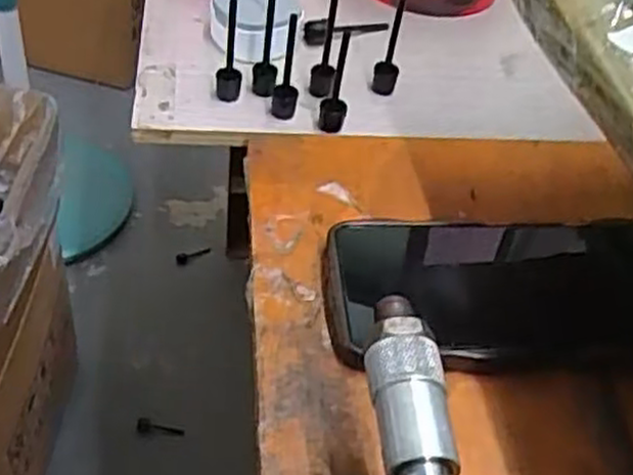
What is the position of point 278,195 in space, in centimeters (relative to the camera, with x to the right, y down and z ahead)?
(-1.9, -2.2, 40.4)

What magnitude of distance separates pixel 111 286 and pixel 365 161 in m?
0.938

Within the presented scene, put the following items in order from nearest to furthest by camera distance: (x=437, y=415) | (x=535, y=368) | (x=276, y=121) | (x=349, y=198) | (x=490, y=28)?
(x=437, y=415) < (x=535, y=368) < (x=349, y=198) < (x=276, y=121) < (x=490, y=28)

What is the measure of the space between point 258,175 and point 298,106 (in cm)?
6.3

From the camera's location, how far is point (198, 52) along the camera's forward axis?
1.626 feet

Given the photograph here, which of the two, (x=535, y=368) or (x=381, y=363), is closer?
(x=381, y=363)

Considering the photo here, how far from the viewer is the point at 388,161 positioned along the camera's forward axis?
1.408ft

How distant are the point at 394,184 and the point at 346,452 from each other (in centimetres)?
15.9

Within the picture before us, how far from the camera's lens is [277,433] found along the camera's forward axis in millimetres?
310

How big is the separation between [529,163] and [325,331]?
0.554ft

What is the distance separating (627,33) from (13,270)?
56.5 cm

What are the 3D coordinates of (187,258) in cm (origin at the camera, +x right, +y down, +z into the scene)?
(-21.4, 3.4, 131.5)

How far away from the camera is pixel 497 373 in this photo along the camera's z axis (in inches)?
13.33

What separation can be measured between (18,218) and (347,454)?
525 millimetres

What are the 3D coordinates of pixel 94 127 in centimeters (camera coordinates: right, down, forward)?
(-47.8, -23.7, 167.9)

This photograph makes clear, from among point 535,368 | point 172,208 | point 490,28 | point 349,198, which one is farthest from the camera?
point 172,208

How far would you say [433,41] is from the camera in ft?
1.761

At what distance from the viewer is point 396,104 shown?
0.473 meters

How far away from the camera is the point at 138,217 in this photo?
1376 mm

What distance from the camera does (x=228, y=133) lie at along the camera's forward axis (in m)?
0.438

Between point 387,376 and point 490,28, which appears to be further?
point 490,28

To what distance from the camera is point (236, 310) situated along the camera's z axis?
126.4 cm

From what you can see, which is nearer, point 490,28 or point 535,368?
point 535,368
